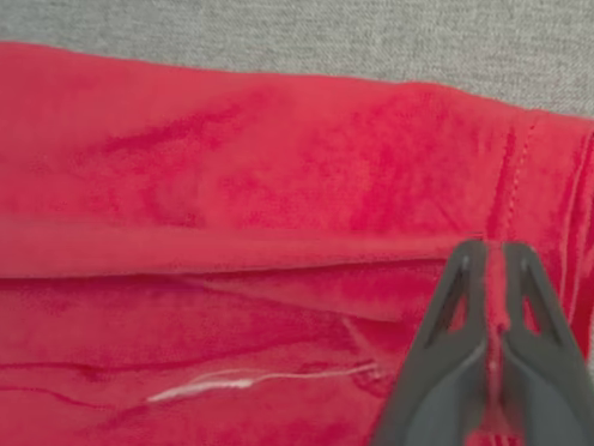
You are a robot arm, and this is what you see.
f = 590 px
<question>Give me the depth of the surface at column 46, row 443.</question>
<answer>~157 millimeters</answer>
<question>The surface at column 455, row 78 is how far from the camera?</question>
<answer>~143 millimeters</answer>
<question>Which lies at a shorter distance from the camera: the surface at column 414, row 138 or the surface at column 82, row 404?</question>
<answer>the surface at column 414, row 138</answer>
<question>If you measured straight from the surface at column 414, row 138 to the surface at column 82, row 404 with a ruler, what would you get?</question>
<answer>~98 millimeters</answer>
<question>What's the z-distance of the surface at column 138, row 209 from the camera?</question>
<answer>~157 millimeters</answer>
